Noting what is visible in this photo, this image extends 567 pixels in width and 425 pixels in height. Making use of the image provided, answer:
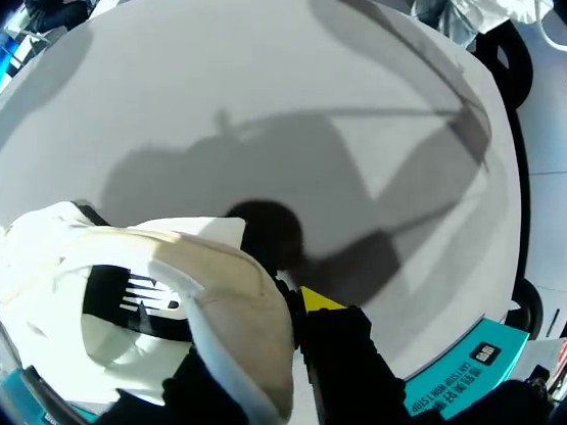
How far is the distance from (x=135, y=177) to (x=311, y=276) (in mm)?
175

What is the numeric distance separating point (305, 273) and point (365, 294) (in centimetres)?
7.1

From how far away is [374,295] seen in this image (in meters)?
0.200

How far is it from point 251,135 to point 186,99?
6.9 centimetres

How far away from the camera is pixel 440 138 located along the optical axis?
0.221 metres

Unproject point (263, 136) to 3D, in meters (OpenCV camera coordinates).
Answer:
(-0.017, -0.063, 0.172)

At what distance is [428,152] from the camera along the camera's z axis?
0.214 meters

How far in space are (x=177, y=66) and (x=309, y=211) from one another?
18.6 cm

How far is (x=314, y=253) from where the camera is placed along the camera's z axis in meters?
0.184

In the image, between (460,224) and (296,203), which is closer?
(296,203)

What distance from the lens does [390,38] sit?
203 millimetres

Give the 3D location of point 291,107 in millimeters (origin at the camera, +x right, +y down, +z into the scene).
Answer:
(7, -93, 177)

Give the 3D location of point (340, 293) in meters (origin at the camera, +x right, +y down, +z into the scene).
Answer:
(0.054, 0.077, 0.190)

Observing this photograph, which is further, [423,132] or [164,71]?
[423,132]

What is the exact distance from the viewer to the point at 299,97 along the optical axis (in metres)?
0.178

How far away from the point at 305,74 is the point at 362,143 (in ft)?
0.290

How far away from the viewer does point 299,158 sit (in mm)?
180

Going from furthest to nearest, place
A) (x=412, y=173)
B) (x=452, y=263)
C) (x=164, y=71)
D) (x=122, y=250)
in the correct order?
(x=452, y=263), (x=412, y=173), (x=164, y=71), (x=122, y=250)

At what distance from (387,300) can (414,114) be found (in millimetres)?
222

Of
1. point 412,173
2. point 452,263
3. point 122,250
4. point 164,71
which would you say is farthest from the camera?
point 452,263

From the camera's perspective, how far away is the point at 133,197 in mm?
149

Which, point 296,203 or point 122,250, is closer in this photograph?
point 122,250

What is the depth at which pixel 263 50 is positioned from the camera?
0.553ft
